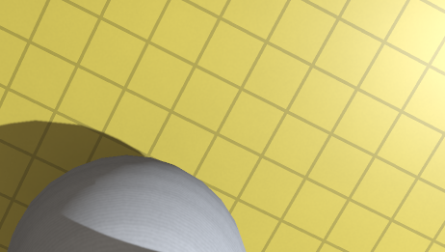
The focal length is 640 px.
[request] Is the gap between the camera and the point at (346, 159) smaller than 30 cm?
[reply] Yes
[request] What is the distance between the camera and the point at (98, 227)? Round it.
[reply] ~14 cm
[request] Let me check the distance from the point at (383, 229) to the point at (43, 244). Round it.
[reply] ~11 cm
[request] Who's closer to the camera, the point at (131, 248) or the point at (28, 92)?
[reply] The point at (131, 248)
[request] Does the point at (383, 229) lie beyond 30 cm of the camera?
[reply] No
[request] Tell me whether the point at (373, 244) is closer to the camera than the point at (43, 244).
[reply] No
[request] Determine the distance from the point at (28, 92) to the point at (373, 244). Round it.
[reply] ~11 cm
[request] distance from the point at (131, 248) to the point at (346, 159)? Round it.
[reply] ~8 cm
